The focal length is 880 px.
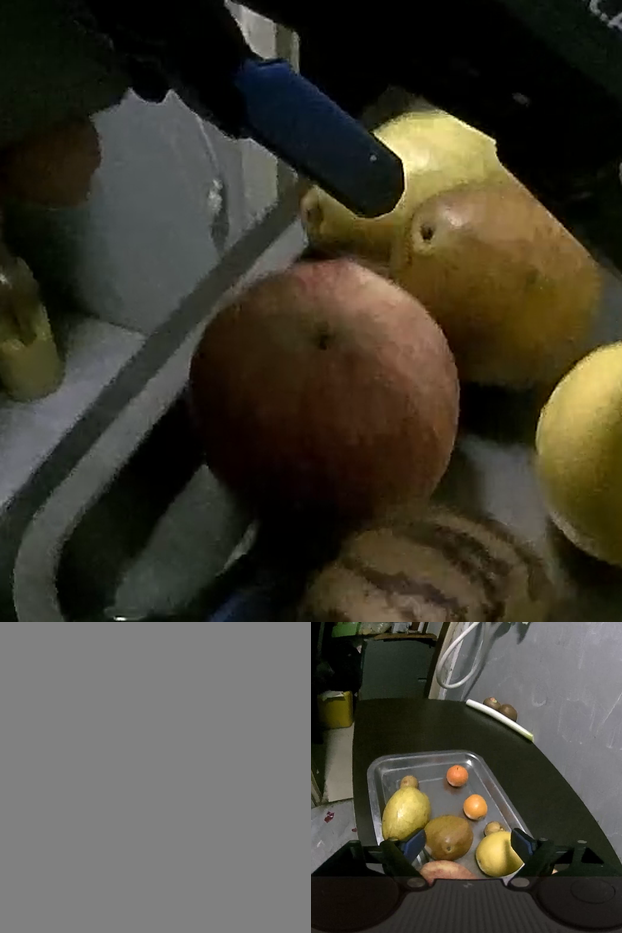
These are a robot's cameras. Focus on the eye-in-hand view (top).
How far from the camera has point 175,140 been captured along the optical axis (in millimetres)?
1183

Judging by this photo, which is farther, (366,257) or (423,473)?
(366,257)

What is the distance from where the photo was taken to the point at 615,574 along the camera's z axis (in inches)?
8.03

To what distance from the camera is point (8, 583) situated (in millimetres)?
207

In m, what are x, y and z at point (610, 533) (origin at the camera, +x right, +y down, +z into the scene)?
(0.065, 0.049, 0.184)

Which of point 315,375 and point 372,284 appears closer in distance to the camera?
point 315,375

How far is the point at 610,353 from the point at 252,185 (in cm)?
101.3

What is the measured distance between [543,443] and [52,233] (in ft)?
4.224

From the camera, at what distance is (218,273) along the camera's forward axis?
0.305m

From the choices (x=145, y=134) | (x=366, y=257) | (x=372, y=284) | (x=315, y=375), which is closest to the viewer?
(x=315, y=375)

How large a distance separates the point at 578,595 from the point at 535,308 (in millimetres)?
72

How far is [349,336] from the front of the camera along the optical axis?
0.196 m

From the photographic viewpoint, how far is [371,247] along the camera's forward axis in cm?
26.6

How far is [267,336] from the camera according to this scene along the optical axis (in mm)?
198

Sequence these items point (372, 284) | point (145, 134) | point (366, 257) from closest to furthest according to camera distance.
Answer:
point (372, 284) < point (366, 257) < point (145, 134)

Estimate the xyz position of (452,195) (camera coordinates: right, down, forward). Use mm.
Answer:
(36, -30, 222)

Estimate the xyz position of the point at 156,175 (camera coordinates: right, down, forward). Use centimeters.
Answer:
(-22.2, -19.0, 123.4)

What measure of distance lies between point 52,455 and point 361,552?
0.116 metres

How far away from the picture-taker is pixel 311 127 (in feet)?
0.657

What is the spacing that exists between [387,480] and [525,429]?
73 mm

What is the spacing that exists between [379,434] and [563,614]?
65 millimetres

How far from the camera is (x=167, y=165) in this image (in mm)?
1214
